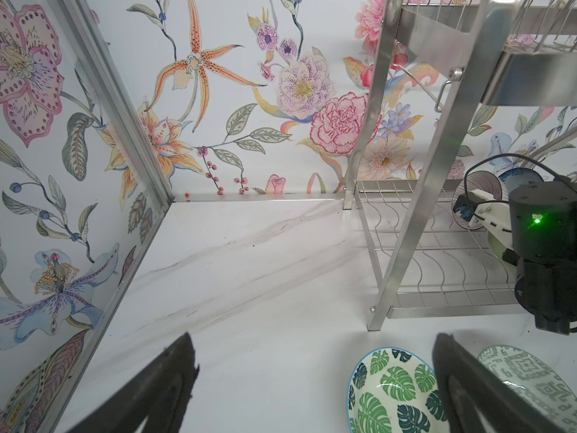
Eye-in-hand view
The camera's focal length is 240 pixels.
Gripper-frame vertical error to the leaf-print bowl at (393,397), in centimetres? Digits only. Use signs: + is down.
+26.2
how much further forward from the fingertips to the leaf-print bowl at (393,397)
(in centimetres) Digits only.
12.0
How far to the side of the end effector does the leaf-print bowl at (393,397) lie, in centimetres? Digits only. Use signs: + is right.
+10.7
